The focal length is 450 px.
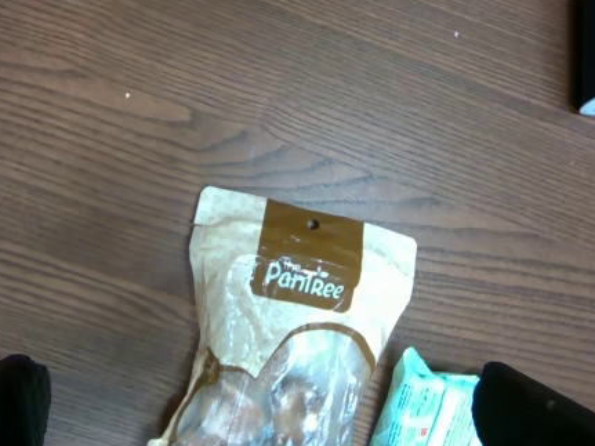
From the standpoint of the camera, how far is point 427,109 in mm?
332

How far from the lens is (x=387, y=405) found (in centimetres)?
30.0

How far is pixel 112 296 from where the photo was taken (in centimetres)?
28.6

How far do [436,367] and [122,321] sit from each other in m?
0.22

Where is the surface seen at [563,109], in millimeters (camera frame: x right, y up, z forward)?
(198, 85, 353)

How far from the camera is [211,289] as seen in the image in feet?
0.89

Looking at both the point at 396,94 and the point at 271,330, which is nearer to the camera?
the point at 271,330

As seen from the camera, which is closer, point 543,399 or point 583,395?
point 543,399

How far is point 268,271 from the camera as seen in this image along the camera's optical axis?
278 mm

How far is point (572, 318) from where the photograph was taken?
34.8 centimetres

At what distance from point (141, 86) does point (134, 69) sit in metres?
0.01

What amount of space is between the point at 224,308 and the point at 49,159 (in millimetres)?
152

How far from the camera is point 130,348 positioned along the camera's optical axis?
0.29 meters

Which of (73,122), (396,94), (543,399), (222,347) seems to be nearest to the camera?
(543,399)

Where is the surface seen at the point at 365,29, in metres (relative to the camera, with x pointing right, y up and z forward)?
(0.048, 0.138, 0.326)

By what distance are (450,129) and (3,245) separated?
31.8 centimetres

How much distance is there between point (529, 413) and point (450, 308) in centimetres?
26.0

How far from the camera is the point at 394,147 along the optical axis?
32.6 cm

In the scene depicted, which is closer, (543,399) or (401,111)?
(543,399)

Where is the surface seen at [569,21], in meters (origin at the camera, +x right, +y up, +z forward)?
(0.205, 0.153, 0.357)

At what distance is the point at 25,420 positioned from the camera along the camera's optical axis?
8.7cm

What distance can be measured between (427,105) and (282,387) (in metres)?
0.22

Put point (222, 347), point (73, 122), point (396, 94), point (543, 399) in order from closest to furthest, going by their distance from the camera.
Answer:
point (543, 399) < point (222, 347) < point (73, 122) < point (396, 94)
